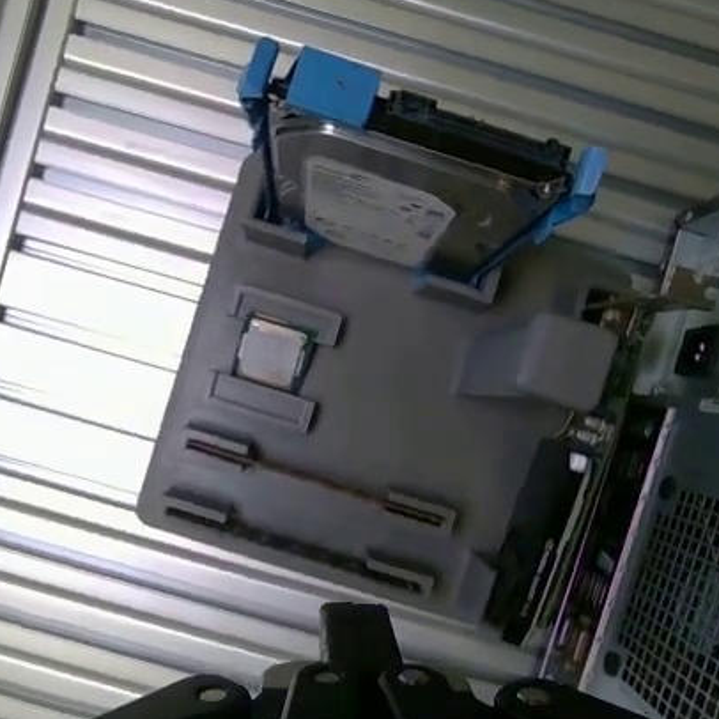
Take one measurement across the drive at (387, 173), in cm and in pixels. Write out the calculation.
True size ≈ 11.1 cm
Opposite edges: (252, 126), (551, 231)
Size in pixels = sqrt((551 - 252)^2 + (231 - 126)^2) = 317 px
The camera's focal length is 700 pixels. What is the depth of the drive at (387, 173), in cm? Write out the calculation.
Distance = focal length * true size / size in pixels = 700 * 11.1 / 317 = 24.5 cm
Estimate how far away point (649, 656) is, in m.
0.287
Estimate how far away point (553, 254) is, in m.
0.369
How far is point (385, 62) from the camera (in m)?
0.371
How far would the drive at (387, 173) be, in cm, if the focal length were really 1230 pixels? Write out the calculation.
Distance = focal length * true size / size in pixels = 1230 * 11.1 / 317 = 43.1 cm
